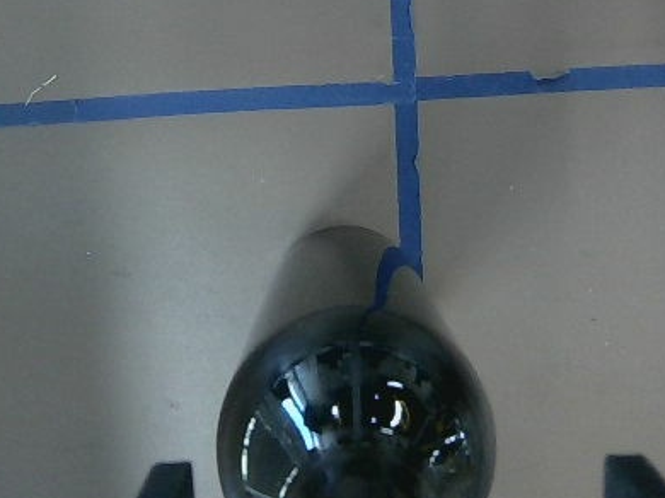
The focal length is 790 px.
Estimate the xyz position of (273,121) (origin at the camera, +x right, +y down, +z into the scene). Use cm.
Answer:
(-2.6, -5.5, 34.1)

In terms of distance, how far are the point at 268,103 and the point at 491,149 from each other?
0.327ft

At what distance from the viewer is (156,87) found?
0.34 m

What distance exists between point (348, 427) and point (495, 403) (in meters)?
0.20

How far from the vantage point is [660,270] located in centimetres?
35.3

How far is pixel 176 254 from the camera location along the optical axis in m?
0.35

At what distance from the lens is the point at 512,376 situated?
363 mm

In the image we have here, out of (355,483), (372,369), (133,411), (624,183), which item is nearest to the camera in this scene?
(355,483)

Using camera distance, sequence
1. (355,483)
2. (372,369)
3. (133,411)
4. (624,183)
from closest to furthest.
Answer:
(355,483) < (372,369) < (624,183) < (133,411)

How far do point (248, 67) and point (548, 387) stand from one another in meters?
0.20

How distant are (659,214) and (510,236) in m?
0.07

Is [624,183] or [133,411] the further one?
[133,411]

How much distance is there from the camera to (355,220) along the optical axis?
1.147 feet

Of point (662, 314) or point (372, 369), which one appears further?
point (662, 314)

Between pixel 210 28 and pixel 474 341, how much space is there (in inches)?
7.16

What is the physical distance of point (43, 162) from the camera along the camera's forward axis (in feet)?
1.13

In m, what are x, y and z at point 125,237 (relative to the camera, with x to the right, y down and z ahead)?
(-0.092, -0.005, 0.352)

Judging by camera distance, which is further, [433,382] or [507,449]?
[507,449]

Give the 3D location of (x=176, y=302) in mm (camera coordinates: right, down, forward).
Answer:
(-70, 24, 358)

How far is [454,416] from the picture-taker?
19.5cm

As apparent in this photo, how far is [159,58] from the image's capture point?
1.104 feet

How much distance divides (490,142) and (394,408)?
0.599 ft

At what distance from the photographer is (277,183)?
347mm
